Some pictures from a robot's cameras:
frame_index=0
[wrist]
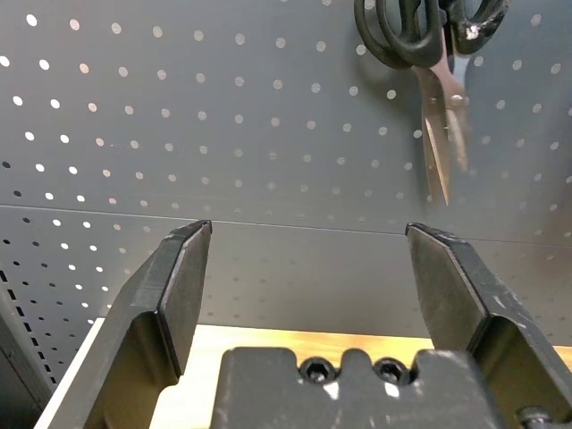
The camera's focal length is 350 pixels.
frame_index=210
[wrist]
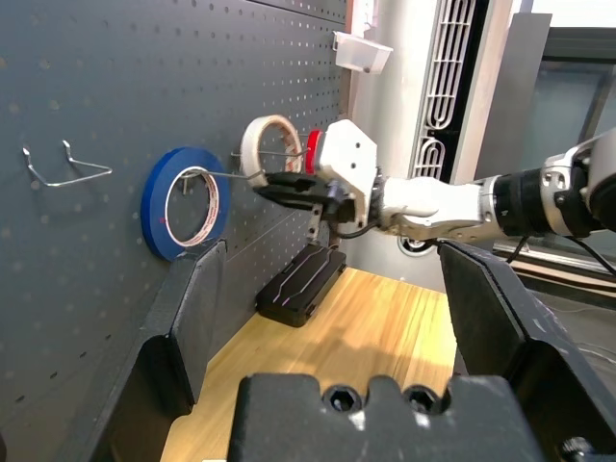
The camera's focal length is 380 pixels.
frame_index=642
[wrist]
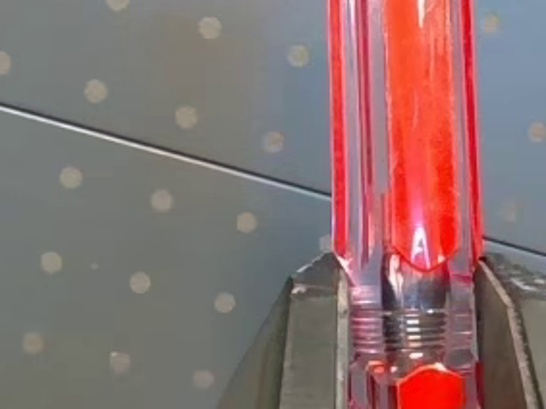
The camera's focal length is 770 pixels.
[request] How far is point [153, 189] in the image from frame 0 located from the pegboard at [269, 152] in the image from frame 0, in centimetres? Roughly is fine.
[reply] Close to 9 cm.
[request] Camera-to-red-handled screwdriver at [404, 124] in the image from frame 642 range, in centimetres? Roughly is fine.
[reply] Somewhere near 11 cm.
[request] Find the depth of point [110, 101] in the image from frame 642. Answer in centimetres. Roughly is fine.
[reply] Depth: 21 cm.
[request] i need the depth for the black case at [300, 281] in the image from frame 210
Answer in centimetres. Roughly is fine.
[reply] Looks like 61 cm.
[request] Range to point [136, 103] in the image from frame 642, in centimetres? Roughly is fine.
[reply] Somewhere near 21 cm.
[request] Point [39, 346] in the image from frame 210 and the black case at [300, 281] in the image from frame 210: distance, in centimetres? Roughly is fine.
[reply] Roughly 39 cm in a straight line.
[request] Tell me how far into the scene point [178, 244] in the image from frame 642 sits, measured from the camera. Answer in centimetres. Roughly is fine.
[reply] I'd say 22 cm.
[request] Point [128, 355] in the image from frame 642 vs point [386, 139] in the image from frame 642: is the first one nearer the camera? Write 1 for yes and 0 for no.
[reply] 0
